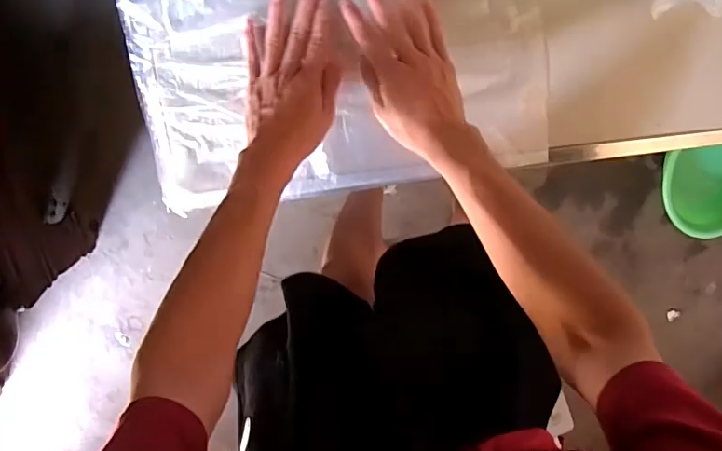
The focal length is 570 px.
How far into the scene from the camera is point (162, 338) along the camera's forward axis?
1.303 ft

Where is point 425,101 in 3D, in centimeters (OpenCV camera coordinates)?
(5.9, -11.4, 51.8)

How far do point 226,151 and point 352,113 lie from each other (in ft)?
0.47

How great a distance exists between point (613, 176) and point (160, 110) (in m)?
1.00

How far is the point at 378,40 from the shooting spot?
53.1 cm

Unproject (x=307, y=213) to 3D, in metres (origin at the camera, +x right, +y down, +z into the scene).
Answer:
(-0.125, -0.027, 1.342)

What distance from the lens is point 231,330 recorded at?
0.43 meters

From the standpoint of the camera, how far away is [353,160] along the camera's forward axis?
62.1cm

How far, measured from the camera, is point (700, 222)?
45.22 inches

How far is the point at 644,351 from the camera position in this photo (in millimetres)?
346

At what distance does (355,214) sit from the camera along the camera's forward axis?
1028 millimetres

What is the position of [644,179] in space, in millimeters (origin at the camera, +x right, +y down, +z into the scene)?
(666, -102, 1225)

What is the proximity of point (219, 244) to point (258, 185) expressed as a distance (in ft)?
0.23

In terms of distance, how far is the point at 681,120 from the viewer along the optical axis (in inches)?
23.68

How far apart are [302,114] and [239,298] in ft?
0.64

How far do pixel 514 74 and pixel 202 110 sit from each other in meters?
0.34

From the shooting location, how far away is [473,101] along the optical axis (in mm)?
598
